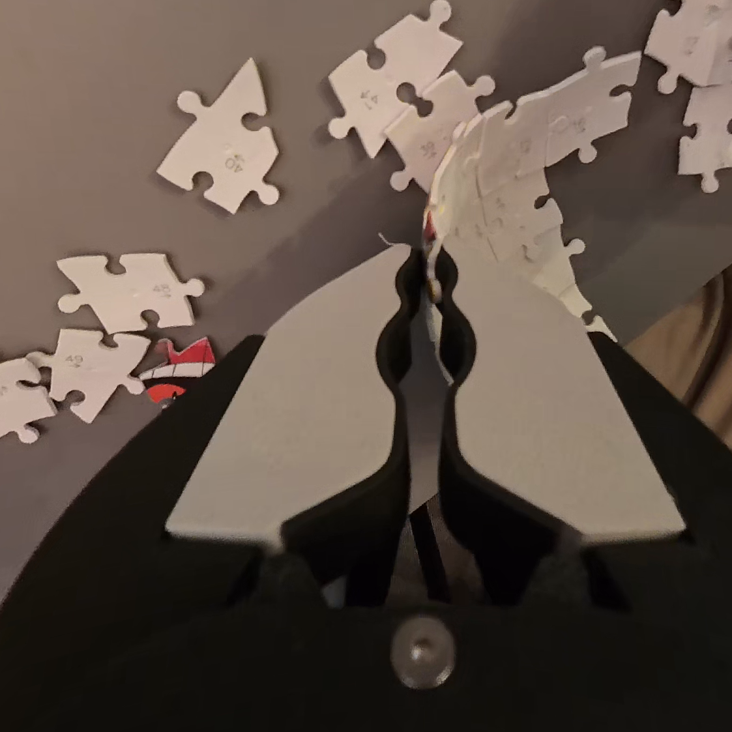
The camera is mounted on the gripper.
### Can you tell how far the point at (383,518) is from the camera (mm)?
76

### I need to know which is nearer the camera, the point at (572,498) or the point at (574,118).
point at (572,498)

### closest to cam between the point at (331,505) and the point at (173,96)?
point at (331,505)

